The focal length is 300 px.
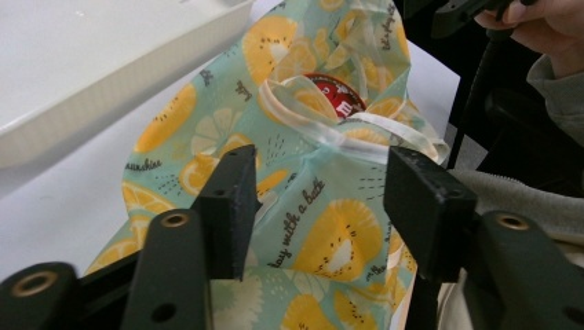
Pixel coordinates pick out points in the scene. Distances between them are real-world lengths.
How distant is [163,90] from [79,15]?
110mm

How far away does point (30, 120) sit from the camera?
17.4 centimetres

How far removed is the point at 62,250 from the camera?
17.5cm

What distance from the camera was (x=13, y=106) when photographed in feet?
0.683

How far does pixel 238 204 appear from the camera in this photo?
8.2 centimetres

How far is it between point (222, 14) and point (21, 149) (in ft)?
0.683

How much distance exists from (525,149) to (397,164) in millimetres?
444

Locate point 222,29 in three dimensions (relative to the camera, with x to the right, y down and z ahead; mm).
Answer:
(-74, -145, 317)

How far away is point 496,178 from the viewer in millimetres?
357

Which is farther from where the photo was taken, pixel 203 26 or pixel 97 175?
pixel 203 26

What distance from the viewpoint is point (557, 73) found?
31.5 centimetres

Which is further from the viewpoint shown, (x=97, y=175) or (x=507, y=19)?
(x=507, y=19)

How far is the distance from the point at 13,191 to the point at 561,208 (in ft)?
1.519

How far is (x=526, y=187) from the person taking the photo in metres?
0.327

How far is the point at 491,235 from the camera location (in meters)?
0.064

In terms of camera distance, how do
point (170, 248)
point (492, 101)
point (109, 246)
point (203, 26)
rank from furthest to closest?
1. point (492, 101)
2. point (203, 26)
3. point (109, 246)
4. point (170, 248)

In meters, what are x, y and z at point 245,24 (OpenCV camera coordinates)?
(-0.056, -0.170, 0.359)
